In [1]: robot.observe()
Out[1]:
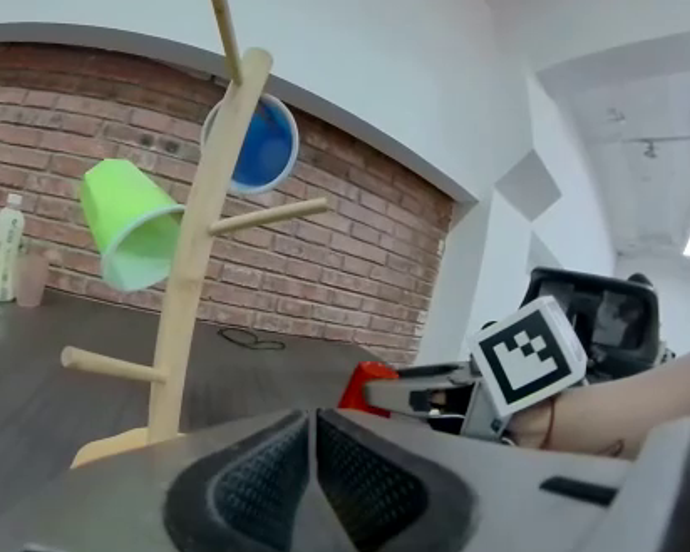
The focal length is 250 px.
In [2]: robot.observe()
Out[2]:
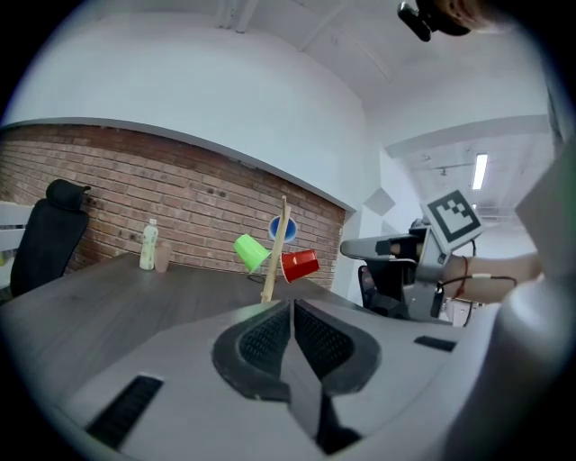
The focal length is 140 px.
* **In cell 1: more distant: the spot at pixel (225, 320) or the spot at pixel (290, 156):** spot at pixel (225, 320)
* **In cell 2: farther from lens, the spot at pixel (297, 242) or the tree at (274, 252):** spot at pixel (297, 242)
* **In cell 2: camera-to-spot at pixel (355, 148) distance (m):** 1.156
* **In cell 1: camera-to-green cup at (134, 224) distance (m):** 0.104
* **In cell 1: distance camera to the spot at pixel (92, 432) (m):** 0.148
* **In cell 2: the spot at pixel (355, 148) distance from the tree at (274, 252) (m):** 1.408
